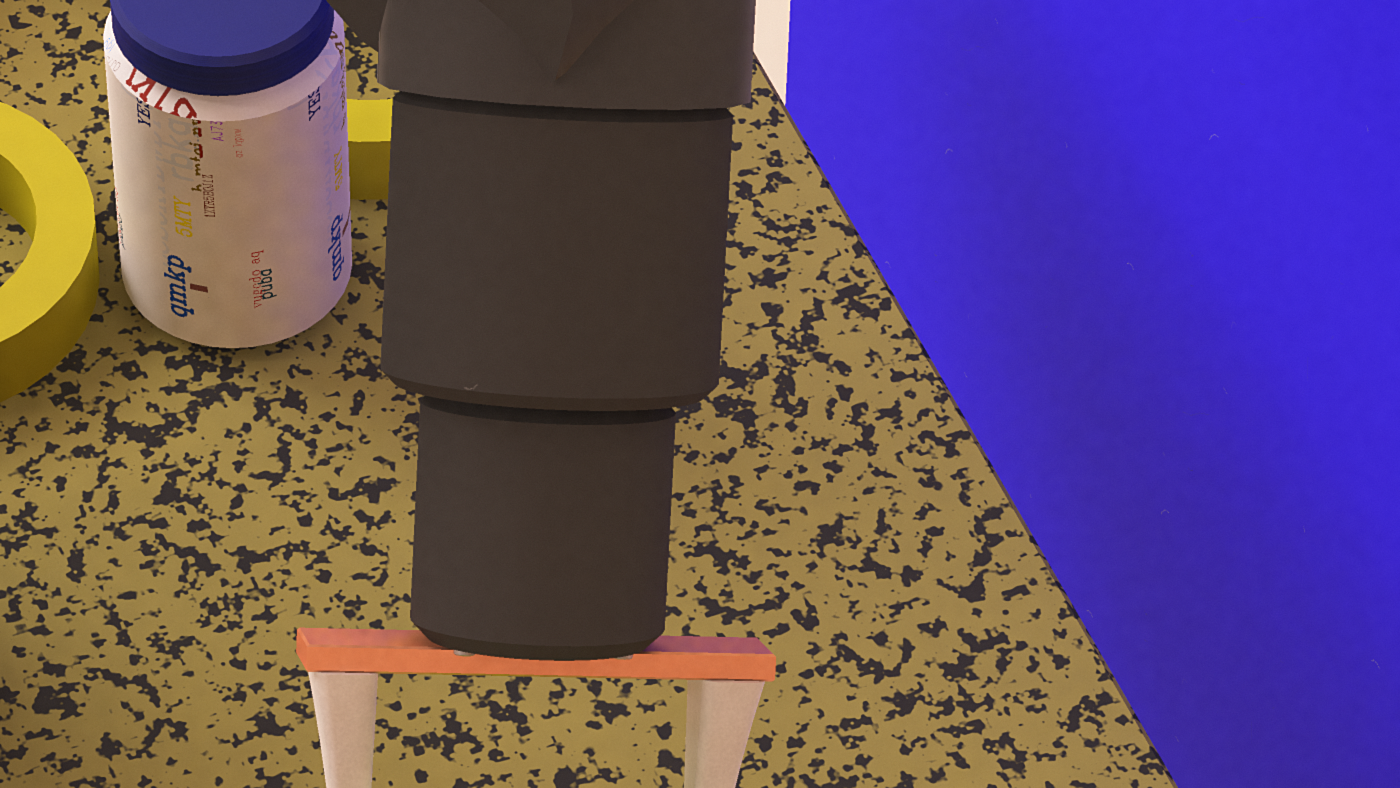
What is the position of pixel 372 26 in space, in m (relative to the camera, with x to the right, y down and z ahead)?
(-0.070, -0.078, 1.208)

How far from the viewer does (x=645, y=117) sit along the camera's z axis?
3.868ft

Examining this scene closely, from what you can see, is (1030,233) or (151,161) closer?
(151,161)

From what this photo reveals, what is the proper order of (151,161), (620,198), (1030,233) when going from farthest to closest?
(1030,233), (151,161), (620,198)

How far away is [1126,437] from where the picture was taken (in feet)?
6.221

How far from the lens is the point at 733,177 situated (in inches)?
64.79

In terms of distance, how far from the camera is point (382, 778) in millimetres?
1497

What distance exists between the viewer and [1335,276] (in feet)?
5.529

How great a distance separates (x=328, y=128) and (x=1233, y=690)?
45.5cm

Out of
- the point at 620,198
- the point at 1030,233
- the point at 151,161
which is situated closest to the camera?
the point at 620,198

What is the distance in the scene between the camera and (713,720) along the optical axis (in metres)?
1.222

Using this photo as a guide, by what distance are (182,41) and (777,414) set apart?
0.662 ft

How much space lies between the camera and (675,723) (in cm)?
151.1

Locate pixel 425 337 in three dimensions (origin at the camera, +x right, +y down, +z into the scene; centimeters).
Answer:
(-5.8, -1.2, 119.0)

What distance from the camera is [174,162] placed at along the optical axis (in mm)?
1537

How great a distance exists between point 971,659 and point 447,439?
35.7 centimetres

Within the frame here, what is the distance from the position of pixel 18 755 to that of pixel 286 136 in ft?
0.597

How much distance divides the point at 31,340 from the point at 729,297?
199mm

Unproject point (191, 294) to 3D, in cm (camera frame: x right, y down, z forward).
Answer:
(-14.1, -2.8, 157.5)

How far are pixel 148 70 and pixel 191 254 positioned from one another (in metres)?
0.065

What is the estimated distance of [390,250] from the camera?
1203mm

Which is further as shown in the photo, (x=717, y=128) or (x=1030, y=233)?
(x=1030, y=233)

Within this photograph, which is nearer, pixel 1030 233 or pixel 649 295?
pixel 649 295
